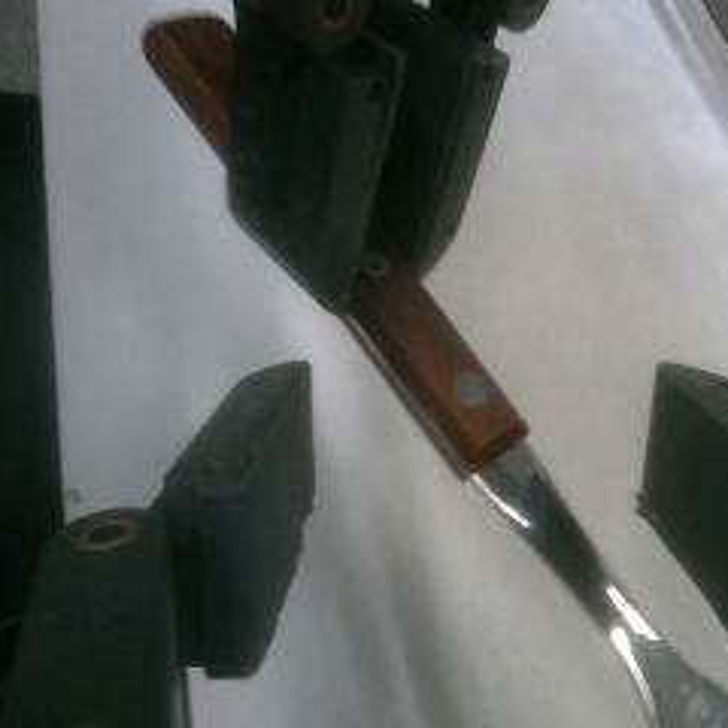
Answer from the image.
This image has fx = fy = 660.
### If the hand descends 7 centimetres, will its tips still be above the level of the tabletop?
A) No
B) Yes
A

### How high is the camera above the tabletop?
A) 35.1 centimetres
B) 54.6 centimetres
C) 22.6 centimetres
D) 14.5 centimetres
D

